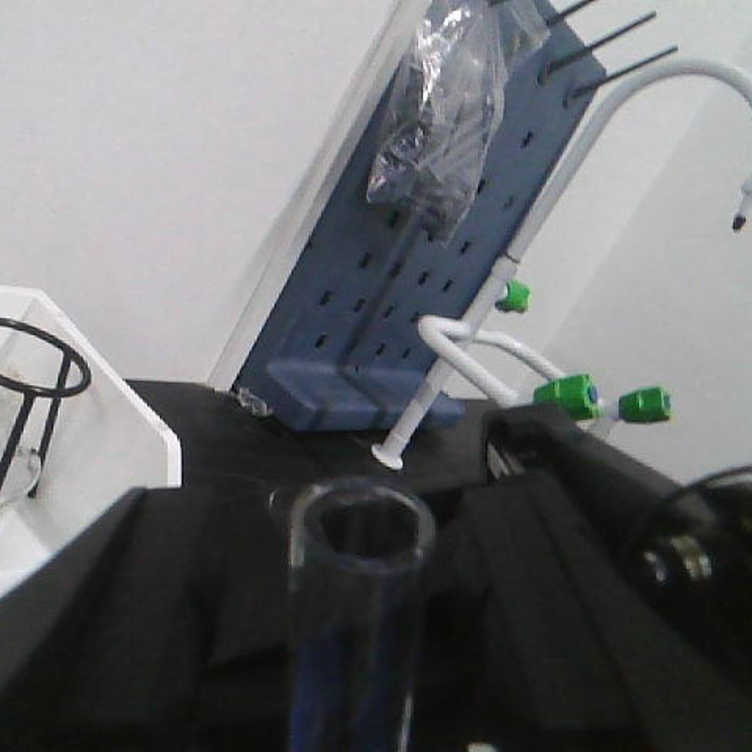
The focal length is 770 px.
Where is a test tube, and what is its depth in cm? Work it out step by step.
Location: (361, 533)
Edge pixels: (291, 614), (421, 617)
Size in pixels = √((421 - 291)² + (617 - 614)²) = 130 px
True size ≈ 1.7 cm
Distance from the camera = focal length × true size / size in pixels = 770 × 1.7 / 130 = 10.1 cm
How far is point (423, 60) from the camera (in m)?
0.745
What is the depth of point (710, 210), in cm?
130.2
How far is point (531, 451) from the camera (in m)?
0.218
